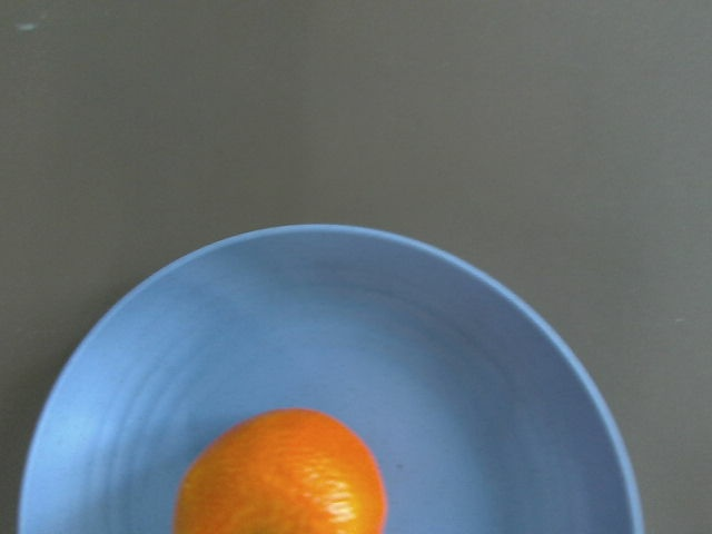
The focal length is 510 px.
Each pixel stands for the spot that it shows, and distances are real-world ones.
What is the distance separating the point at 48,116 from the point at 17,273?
0.242 ft

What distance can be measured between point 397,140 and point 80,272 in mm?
152

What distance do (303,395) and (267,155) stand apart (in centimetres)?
10.2

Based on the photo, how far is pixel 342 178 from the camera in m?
0.216

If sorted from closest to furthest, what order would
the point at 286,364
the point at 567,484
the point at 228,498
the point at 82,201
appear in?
the point at 228,498, the point at 567,484, the point at 286,364, the point at 82,201

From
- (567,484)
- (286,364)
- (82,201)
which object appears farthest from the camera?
(82,201)

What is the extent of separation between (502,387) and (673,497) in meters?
0.077

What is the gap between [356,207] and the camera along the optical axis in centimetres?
21.4

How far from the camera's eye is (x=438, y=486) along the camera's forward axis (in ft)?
0.656

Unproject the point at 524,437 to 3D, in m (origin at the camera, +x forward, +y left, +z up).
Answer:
(0.190, -0.062, -0.064)

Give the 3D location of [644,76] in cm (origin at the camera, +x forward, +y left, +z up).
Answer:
(20.0, -11.2, 7.4)

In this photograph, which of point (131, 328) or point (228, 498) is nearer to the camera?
point (228, 498)

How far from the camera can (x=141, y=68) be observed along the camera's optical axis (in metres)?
0.231

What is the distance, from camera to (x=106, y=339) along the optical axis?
0.196m

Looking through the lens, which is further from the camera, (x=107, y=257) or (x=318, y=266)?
(x=107, y=257)

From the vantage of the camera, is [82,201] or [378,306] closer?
[378,306]

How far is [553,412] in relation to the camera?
0.182 m

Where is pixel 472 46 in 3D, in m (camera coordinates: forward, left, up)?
(0.210, -0.047, 0.090)

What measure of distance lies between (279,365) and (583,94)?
16.3 centimetres

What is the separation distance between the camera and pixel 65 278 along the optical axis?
232 mm

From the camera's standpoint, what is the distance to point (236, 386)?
21.3 centimetres

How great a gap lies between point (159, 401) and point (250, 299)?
0.191 feet

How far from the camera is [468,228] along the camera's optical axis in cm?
20.7
